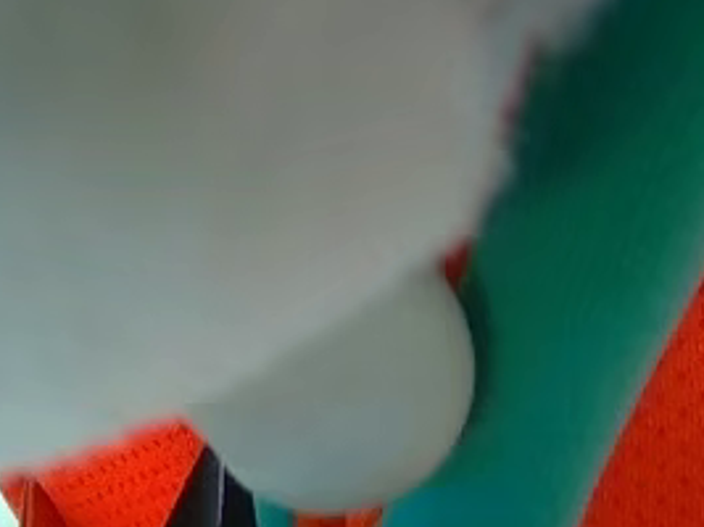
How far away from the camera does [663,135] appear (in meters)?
0.067

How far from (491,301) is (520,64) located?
0.052ft

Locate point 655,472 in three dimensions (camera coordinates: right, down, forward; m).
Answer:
(0.035, 0.024, 0.122)

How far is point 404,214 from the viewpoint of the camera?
0.069 metres

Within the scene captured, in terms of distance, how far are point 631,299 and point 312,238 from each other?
2.2 centimetres

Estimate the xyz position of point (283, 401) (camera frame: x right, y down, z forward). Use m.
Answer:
(-0.005, 0.010, 0.070)

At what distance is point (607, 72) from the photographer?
67 millimetres

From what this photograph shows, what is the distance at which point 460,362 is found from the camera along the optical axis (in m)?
0.073

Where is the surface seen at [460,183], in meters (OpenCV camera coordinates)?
(0.007, -0.005, 0.071)

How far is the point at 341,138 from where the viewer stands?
68mm

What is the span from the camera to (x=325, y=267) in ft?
0.222

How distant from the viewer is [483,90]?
69 millimetres

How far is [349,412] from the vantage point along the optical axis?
0.234ft

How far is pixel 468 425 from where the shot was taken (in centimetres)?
7.6
